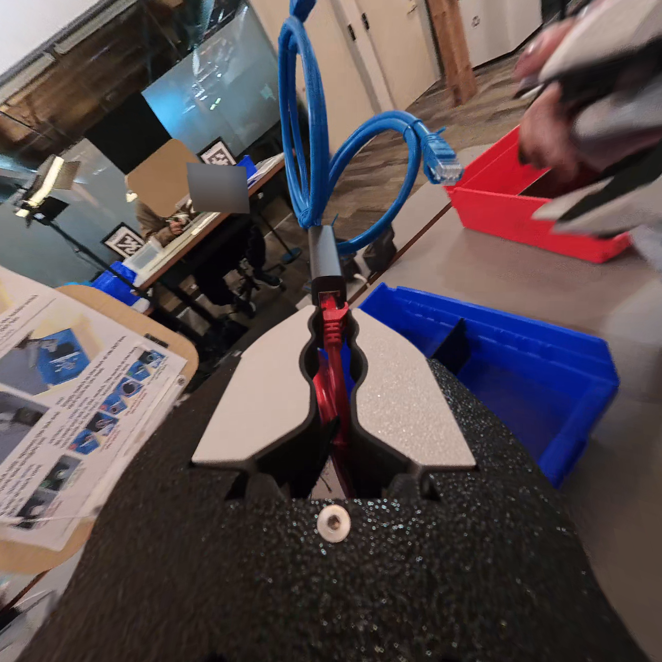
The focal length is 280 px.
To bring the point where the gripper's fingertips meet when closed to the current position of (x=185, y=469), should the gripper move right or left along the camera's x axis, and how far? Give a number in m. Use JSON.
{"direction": "left", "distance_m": 0.033}

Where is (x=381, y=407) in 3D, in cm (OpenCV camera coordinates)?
(1.4, 2.1, 7.7)

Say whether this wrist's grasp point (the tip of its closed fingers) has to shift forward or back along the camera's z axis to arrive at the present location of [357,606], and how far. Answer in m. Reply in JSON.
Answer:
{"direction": "back", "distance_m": 0.103}

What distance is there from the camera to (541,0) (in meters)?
3.100

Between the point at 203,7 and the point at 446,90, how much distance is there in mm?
2973

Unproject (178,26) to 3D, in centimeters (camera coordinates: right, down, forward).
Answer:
(-152.5, -305.2, 278.3)

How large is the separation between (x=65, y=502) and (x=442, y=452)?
1.665ft

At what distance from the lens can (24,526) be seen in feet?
1.089

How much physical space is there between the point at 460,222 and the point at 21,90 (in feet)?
14.619

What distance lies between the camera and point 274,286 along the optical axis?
2659 mm

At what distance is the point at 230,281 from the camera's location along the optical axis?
2.916m

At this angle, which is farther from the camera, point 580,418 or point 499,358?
point 499,358

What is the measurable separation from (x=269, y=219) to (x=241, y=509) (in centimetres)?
442.8

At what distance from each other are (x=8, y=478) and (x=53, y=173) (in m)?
1.471

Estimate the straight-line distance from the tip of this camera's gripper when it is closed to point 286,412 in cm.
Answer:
7.6

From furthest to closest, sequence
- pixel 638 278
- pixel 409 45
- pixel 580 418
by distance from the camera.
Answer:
pixel 409 45 > pixel 638 278 > pixel 580 418

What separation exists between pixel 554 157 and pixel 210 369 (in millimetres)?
1949

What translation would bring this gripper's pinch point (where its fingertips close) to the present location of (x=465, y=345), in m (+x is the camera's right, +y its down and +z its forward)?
(0.183, 0.029, 0.234)

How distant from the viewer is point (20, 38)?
7.627 feet

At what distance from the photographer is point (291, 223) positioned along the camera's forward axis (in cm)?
368.9

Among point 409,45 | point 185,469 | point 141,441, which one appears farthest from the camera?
point 409,45

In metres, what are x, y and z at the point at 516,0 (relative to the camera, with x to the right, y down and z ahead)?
(1.990, -3.546, 2.983)

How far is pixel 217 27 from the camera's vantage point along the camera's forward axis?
2908 mm

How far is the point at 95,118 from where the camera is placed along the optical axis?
123.61 inches

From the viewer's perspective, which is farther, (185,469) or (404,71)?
(404,71)

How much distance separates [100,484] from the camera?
15.05 inches

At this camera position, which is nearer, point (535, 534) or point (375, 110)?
point (535, 534)
